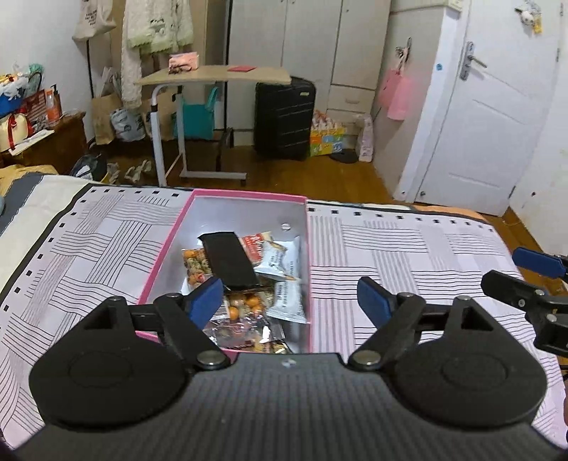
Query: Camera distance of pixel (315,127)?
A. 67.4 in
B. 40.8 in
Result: A. 67.4 in
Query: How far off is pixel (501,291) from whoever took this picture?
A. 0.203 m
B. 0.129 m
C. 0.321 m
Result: B. 0.129 m
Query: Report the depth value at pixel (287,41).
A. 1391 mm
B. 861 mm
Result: A. 1391 mm
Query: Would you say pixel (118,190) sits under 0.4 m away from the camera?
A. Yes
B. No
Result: B. No
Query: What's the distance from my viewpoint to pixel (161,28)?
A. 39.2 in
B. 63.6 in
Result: A. 39.2 in
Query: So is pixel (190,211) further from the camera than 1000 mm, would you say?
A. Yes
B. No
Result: B. No
